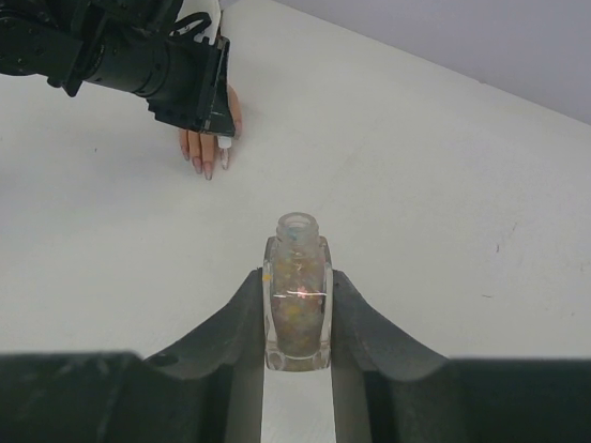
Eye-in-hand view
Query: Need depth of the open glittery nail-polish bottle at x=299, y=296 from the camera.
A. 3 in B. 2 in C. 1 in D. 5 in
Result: D
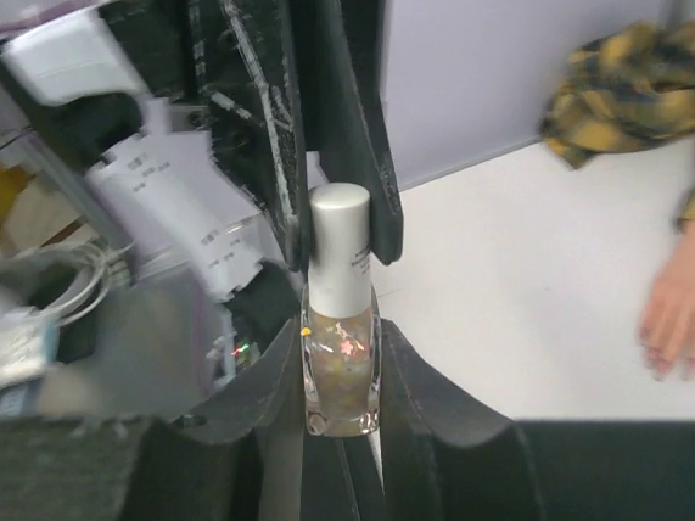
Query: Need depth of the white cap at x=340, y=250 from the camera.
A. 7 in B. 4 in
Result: B
